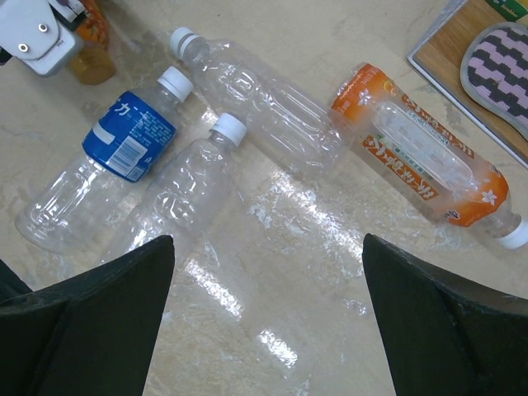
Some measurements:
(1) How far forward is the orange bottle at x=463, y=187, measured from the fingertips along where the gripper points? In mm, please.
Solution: 108 mm
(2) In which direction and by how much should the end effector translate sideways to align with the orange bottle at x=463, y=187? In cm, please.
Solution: right 16.9 cm
